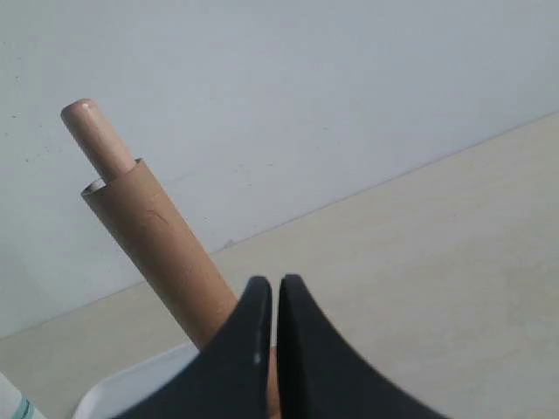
Operator: How far left/right must the TCP travel to sit in line with the cardboard tube seen at (162, 249)? [inches]
Robot: left 3.2
Operator: Along the approach axis only, how far from the fingertips to the cardboard tube seen at (162, 249)? [inches] Number only.
Robot: 6.9
